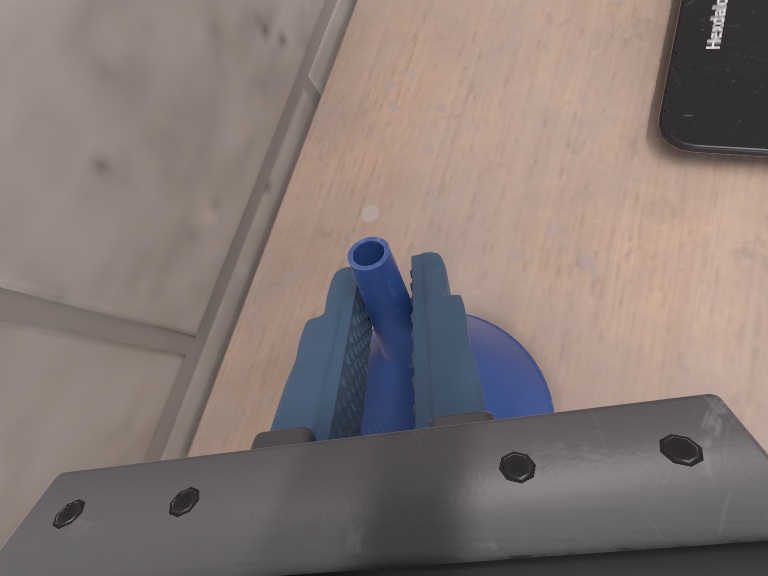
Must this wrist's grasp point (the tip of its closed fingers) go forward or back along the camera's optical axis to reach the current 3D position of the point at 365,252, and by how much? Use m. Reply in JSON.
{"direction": "back", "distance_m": 0.030}

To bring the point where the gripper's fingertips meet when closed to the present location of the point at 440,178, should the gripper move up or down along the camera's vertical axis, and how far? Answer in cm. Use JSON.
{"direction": "up", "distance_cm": 7.6}

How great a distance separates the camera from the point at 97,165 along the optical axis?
0.216 metres

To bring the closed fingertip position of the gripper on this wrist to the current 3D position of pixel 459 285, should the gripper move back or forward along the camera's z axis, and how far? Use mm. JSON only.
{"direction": "forward", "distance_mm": 121}

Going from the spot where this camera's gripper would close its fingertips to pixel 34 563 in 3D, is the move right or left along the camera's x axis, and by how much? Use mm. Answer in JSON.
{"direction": "left", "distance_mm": 54}

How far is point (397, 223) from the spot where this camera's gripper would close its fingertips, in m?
0.155

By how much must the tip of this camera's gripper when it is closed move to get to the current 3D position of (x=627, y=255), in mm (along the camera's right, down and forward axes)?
(138, -17, 93)

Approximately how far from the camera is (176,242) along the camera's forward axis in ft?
0.879

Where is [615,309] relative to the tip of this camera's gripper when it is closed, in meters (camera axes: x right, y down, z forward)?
(0.127, 0.014, 0.087)

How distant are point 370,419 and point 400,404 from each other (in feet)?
0.060

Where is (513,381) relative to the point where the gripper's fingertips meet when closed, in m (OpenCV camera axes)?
(0.053, 0.042, 0.031)

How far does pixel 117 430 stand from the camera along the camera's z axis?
25.8 centimetres

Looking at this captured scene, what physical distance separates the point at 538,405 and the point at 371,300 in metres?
0.109

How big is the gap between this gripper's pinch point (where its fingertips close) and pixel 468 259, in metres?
0.135

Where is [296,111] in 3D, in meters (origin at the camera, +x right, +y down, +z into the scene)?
(-0.071, -0.143, 0.348)

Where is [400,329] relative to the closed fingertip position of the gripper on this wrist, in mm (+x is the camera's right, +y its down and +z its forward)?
(2, 15, -17)

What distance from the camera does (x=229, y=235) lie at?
1.007 feet

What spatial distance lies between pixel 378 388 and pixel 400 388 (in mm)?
10

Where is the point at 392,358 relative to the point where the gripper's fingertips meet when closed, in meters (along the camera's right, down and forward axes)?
(0.000, 0.027, -0.003)

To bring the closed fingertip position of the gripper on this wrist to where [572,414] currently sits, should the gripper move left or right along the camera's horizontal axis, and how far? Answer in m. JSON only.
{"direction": "right", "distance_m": 0.025}
